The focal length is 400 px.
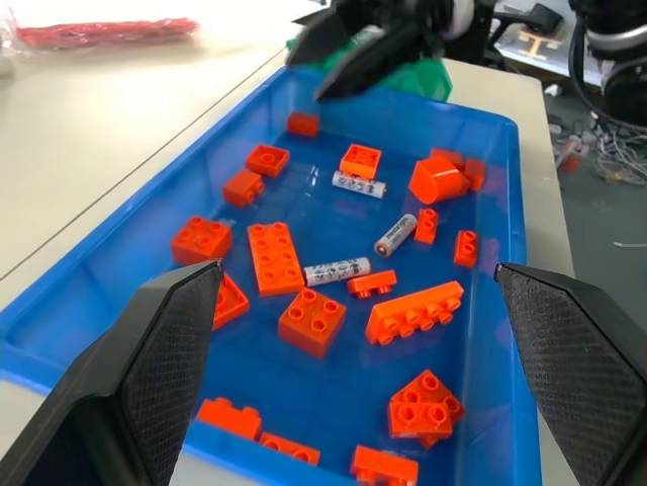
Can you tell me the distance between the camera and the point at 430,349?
237mm

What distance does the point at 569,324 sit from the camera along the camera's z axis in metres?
0.07

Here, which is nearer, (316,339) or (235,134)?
(316,339)

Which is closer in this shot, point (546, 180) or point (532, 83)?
point (546, 180)

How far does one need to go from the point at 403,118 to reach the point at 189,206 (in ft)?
0.73

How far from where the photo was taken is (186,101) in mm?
433

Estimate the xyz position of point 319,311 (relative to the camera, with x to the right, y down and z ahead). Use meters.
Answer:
(-0.002, 0.035, 0.230)

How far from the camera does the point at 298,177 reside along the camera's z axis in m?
0.34

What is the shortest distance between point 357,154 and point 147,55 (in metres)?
0.35

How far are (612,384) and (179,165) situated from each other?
24.2cm

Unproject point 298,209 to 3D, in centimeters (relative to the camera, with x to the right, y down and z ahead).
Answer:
(-2.0, -3.2, 31.5)

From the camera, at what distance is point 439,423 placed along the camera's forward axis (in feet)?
0.61

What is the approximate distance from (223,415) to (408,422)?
0.09 metres

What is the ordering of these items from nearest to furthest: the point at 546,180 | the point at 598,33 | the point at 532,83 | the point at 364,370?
the point at 364,370, the point at 598,33, the point at 546,180, the point at 532,83

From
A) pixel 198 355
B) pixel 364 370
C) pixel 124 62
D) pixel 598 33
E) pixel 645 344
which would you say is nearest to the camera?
pixel 645 344

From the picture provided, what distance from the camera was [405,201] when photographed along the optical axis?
338 mm

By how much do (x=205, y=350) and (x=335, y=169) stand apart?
0.29 m

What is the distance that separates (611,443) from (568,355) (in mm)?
16

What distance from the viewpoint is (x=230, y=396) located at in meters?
0.20

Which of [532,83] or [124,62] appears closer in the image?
[124,62]

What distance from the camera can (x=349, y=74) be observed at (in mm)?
235

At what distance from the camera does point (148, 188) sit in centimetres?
23.0

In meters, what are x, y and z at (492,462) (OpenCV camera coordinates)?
(0.070, 0.088, 0.164)
